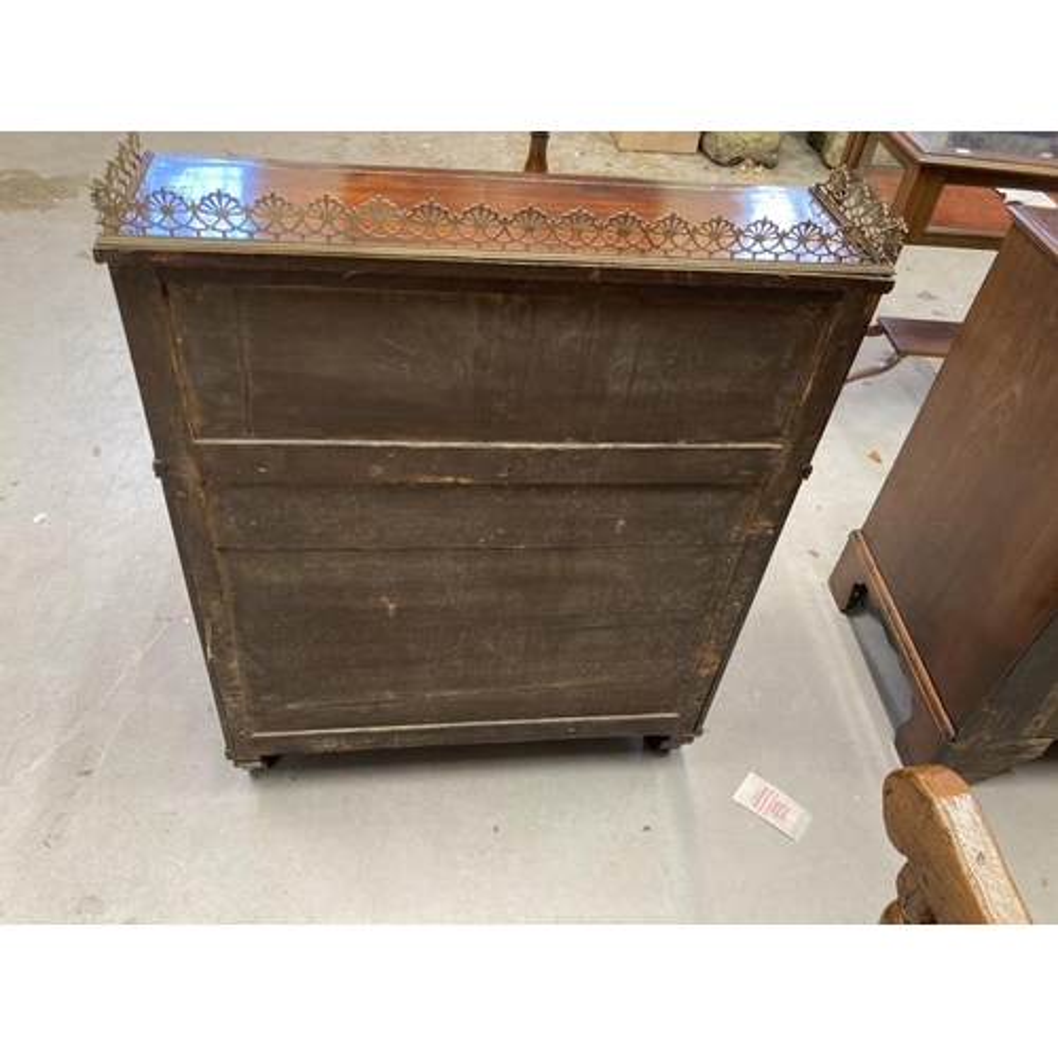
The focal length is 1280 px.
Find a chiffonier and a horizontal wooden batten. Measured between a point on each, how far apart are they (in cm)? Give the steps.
Chiffonier: pixel (475, 430), depth ≈ 146.0 cm
Horizontal wooden batten: pixel (477, 464), depth ≈ 148.6 cm
Gap across the image ≈ 3.7 cm
Depth gap = 148.6 − 146.0 = 2.6 cm
Distance = √(gap across the image² + depth gap²) = √(3.7² + 2.6²) = 4.5 cm
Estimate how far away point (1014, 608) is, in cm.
177.7
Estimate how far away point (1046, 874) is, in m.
1.918
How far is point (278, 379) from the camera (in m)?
1.389
